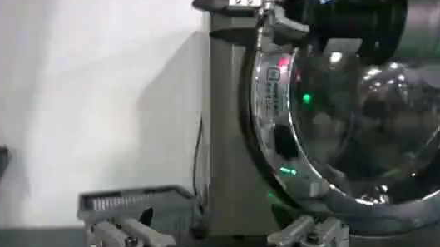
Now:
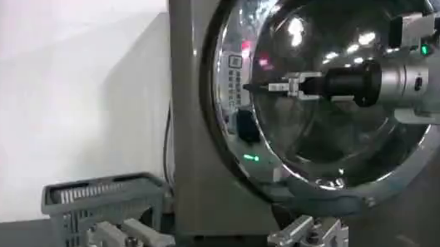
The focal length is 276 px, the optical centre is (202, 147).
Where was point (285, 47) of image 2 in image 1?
[324, 62]
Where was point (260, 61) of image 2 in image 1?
[299, 75]
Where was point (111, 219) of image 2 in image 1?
hidden
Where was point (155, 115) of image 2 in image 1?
[186, 129]
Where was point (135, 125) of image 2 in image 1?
[167, 138]
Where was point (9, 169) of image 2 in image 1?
[48, 176]
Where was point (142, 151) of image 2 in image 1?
[173, 165]
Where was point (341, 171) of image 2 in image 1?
[384, 188]
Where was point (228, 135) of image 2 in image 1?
[265, 148]
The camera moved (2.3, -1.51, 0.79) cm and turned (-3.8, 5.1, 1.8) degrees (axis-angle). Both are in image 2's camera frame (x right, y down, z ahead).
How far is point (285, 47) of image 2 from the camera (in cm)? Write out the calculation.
Same point in image 1: (324, 62)
Lens distortion: small
With the camera's turn undone = (324, 62) rotated by (3.8, -5.1, -1.8) degrees = (295, 41)
Parallax in x = 295 - 285 = 10 px
Pixels from centre = 295 - 202 = 93 px
Depth = (focal length × move right - pixels from centre × move ahead) / parallax = (276 × 2.3 - 93 × 0.79) / 10 = (634.8 - 73.47) / 10 = 561.33 / 10 = 56.1 cm
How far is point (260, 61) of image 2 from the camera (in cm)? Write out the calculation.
Same point in image 1: (299, 75)
Lens distortion: small
With the camera's turn undone = (299, 75) rotated by (3.8, -5.1, -1.8) degrees = (271, 55)
Parallax in x = 271 - 260 = 11 px
Pixels from centre = 271 - 202 = 69 px
Depth = (focal length × move right - pixels from centre × move ahead) / parallax = (276 × 2.3 - 69 × 0.79) / 11 = (634.8 - 54.51) / 11 = 580.29 / 11 = 52.8 cm
